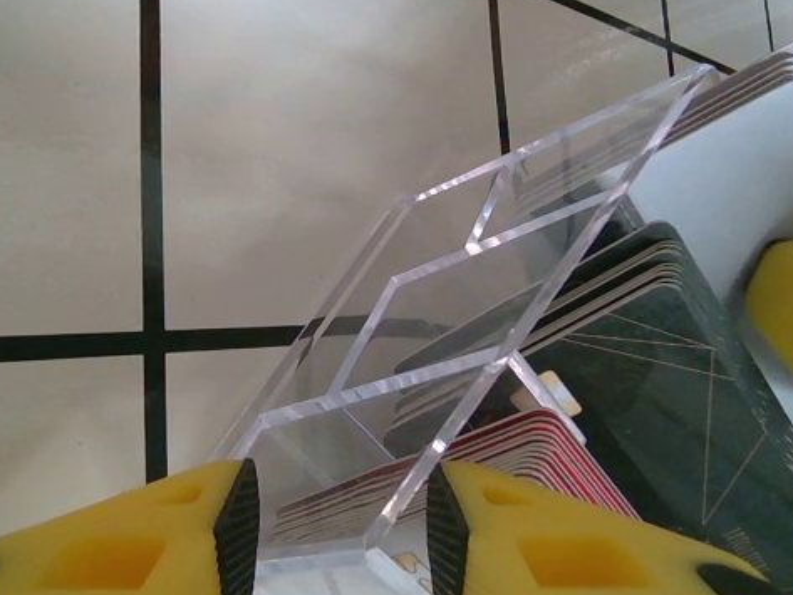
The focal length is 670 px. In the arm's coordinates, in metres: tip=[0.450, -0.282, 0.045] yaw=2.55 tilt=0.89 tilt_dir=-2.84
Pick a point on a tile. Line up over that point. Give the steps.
Tile: pixel (329, 89)
Going straight down, the gripper lands at: (261, 475)
Error right in the image ≈ 0.022 m
Error up in the image ≈ 0.079 m
Image right, in the arm's axes = (cos(yaw), sin(yaw)) = (cos(2.55), sin(2.55)) = (-0.830, 0.558)
Image up, in the arm's axes = (-sin(yaw), cos(yaw)) = (-0.558, -0.830)
Move = error right × image right + error up × image up = 0.022 × (-0.830, 0.558) + 0.079 × (-0.558, -0.830) = (-0.062, -0.053) m
New position = tip + move = (0.450, -0.282) + (-0.062, -0.053) = (0.388, -0.335) m
Length of the move = √((-0.062)² + (-0.053)²) = 0.082 m
Already lined up (within 0.02 m)? 0.082 ≥ 0.02, so no
